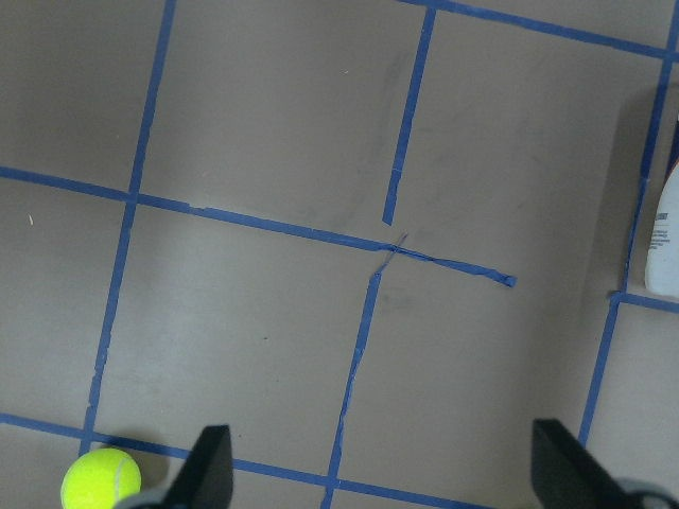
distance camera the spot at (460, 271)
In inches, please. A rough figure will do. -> 19
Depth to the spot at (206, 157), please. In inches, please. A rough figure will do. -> 18
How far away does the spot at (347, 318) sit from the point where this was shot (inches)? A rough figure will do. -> 19
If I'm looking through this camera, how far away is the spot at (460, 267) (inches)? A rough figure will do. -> 19
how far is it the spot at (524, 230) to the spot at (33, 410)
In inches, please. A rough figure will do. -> 20
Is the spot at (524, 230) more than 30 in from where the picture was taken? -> no
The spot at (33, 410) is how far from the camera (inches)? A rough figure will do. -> 19
